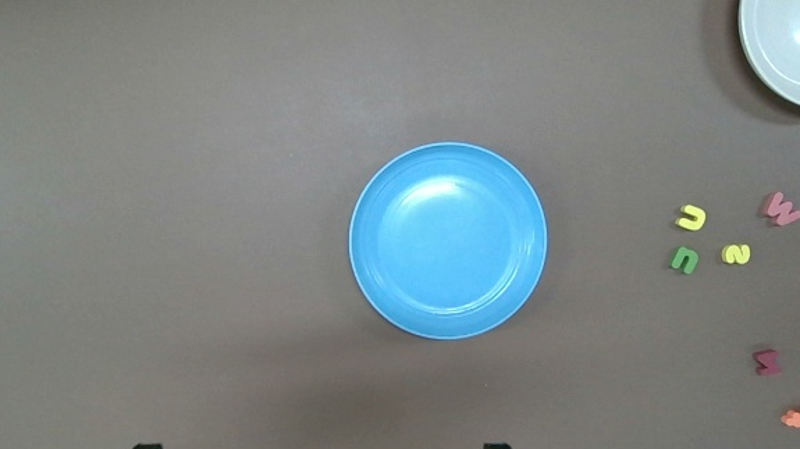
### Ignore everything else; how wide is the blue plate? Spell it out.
one hundred ninety-eight millimetres

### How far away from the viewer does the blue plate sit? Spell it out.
five hundred fifty-five millimetres

